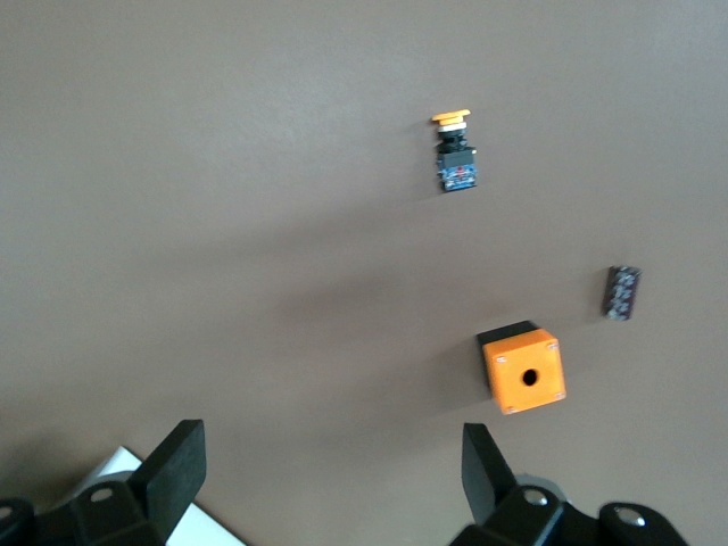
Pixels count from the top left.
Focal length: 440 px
Question: Check whether the width of the whole cube is under 10 centimetres. Write 1 for yes and 0 for no.
Answer: 1

Question: Please estimate the real-world length of the small dark block, taking its longest visible dimension. A rough figure will do. Spell it out.
Answer: seven centimetres

Question: How far does the yellow-capped button lie from the point of view of this shot? A rough figure will do. Spell it out.
Answer: forty-six centimetres

